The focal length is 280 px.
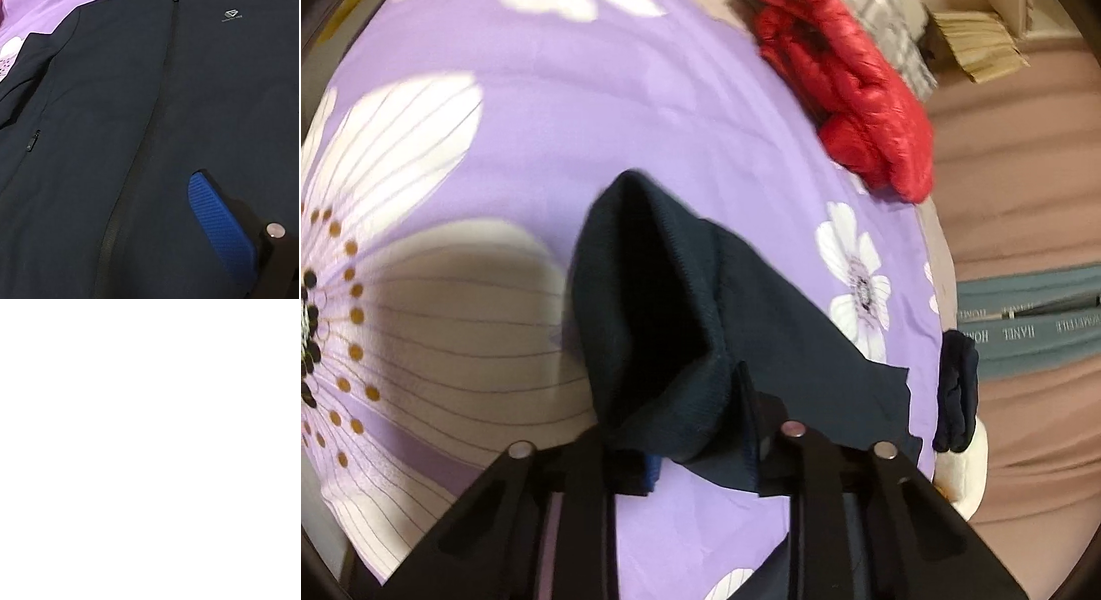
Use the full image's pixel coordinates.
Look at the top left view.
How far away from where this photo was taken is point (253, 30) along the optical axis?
325 mm

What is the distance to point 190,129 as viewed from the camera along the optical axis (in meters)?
0.28

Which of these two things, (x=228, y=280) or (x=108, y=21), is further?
(x=108, y=21)

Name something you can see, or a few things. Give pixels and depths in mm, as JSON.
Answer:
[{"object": "dark navy jacket", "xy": [191, 95], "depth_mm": 305}]

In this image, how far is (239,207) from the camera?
0.309ft

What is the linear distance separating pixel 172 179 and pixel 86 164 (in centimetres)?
10.1

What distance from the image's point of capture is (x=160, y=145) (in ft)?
0.91

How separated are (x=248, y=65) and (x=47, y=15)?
57.2 cm

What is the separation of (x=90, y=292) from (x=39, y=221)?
0.10m

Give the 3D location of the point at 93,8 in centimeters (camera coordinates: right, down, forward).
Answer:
(-11.0, -29.4, 51.4)

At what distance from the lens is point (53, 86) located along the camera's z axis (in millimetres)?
408

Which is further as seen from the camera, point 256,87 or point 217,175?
point 256,87

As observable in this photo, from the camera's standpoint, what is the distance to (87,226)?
248 millimetres

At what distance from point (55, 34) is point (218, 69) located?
35.6 cm

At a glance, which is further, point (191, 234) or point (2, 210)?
point (2, 210)

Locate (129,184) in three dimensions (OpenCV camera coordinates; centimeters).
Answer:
(-1.8, 3.3, 26.0)

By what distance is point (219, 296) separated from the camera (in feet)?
0.59

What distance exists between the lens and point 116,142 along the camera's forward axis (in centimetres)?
30.2
